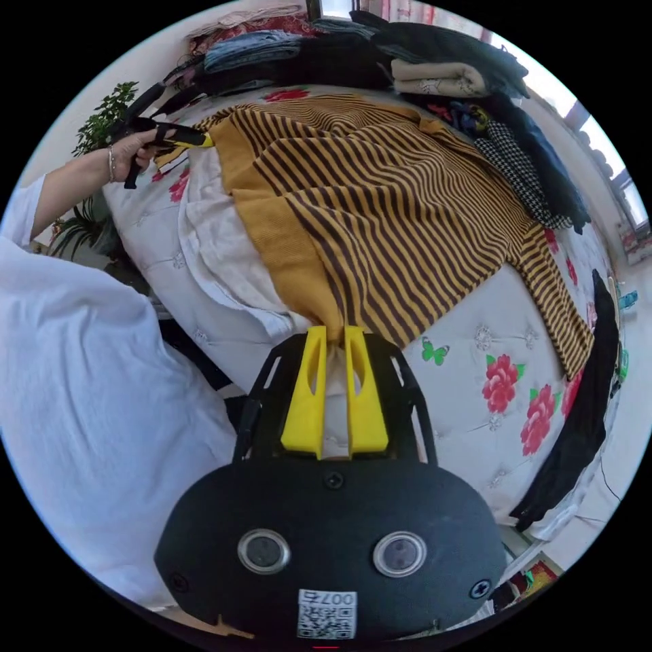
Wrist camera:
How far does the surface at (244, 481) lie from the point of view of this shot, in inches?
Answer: Close to 1.7 inches.
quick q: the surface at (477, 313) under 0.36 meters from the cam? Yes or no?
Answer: Yes.
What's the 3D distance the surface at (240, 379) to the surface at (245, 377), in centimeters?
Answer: Around 0.7 centimeters, point to point.
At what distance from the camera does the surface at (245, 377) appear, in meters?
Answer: Around 0.193 meters.
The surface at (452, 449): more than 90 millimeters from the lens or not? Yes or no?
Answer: Yes.
